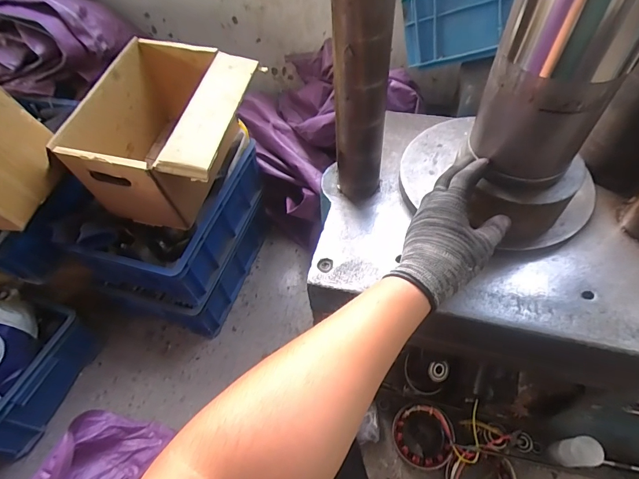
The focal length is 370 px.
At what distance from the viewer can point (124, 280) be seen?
0.83 metres

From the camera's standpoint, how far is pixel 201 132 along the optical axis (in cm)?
62.9

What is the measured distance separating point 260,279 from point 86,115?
534 mm

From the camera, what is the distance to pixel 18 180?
23.51 inches

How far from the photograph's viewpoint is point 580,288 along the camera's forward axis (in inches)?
17.89

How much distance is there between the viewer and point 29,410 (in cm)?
79.0

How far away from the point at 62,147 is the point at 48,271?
31.7 centimetres

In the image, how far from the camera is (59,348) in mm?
803

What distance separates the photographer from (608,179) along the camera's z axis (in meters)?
0.54

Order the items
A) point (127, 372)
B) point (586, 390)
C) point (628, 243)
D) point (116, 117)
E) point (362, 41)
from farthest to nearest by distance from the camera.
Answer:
1. point (127, 372)
2. point (116, 117)
3. point (586, 390)
4. point (628, 243)
5. point (362, 41)

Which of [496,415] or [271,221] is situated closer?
[496,415]

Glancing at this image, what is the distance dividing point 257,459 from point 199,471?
3.8 cm

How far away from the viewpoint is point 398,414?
75.5 centimetres

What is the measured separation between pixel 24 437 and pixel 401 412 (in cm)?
82.0

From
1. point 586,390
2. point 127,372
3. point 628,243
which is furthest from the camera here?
point 127,372

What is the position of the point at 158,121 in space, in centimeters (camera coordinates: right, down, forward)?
(-36.1, -26.4, 82.5)

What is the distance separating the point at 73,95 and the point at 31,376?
2.092 feet

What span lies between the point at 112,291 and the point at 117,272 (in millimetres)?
110

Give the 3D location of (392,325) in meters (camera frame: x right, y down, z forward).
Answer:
(0.067, 0.079, 0.338)

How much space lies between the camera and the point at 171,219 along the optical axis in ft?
2.40

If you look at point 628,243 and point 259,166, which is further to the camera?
point 259,166

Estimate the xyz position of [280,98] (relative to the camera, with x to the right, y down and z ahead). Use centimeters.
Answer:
(-11.2, -40.7, 105.9)
